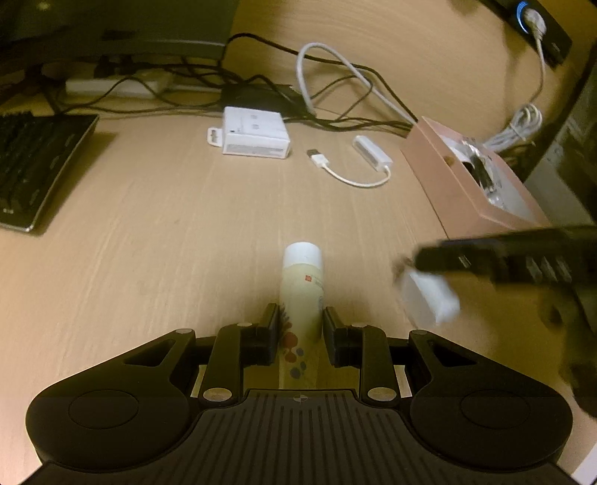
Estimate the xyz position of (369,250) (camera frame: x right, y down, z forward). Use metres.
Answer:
(0.060, 0.003, 0.235)

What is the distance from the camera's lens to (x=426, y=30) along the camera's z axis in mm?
294

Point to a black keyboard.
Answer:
(34, 164)

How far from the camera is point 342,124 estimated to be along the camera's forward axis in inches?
15.55

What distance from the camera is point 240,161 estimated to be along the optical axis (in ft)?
0.867

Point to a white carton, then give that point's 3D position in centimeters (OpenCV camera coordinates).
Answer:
[258,136], at (-4.2, -11.1, 26.2)

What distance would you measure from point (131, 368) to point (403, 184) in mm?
342

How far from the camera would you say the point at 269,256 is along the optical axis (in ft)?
0.657

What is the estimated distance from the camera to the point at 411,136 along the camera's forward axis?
372 mm

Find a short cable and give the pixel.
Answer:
[369,153]

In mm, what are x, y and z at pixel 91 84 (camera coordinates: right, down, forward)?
(-307, -241, 270)

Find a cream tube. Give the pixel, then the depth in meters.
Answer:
(302, 276), 0.154 meters

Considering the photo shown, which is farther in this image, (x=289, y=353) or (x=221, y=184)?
(x=221, y=184)

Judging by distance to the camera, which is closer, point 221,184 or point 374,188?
point 221,184

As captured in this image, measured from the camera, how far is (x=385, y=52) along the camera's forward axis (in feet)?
1.089

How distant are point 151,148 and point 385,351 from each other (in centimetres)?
27.5

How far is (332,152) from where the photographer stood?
0.328m

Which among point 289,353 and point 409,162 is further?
point 409,162

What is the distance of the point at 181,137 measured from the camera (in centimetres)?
26.7

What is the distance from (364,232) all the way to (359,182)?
80mm

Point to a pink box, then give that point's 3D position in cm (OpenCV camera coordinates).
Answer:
(466, 179), at (18.4, -7.5, 26.3)

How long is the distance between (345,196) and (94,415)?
0.873 ft
